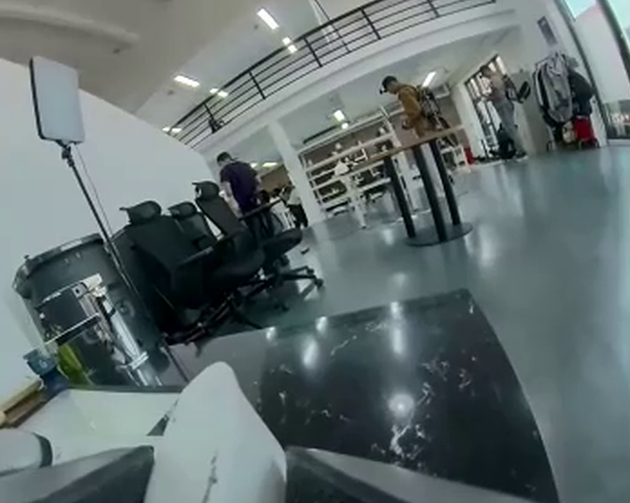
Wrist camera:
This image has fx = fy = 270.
Relative to the point at 127,411, the point at 391,259 is further back by 1.99 metres.
The depth of the point at 100,71 is 4.71 metres.
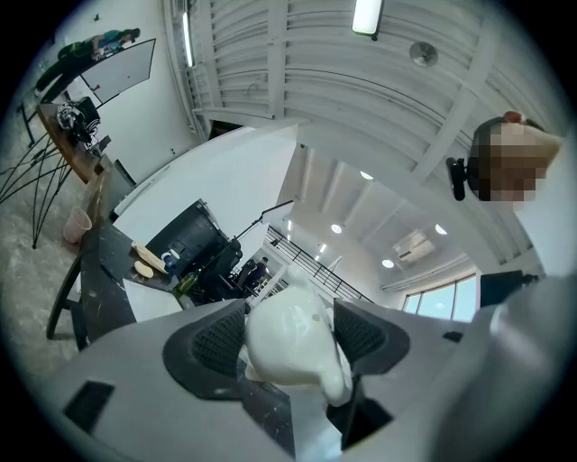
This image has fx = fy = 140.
Relative to the point at 302,141, the point at 321,294 is further back by 4.32 metres.
The depth of the point at 381,218 is 5.39 metres.
